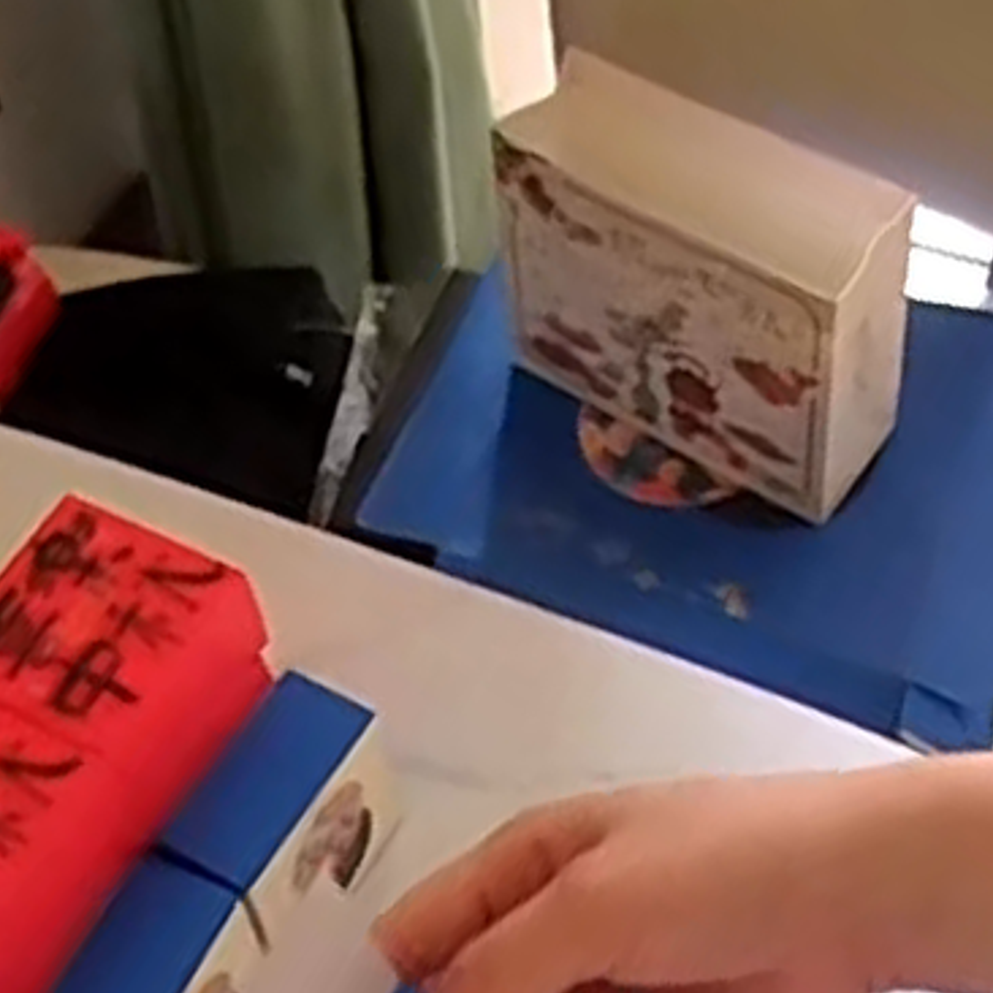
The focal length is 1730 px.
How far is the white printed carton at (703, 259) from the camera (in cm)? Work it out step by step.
Edges: (501, 205), (902, 377)
Physical span: about 29.1 cm
Apparent span = sqrt((902 - 501)^2 + (377 - 205)^2) = 436 px
Depth = focal length * physical span / apparent span = 1730 * 29.1 / 436 = 115.5 cm
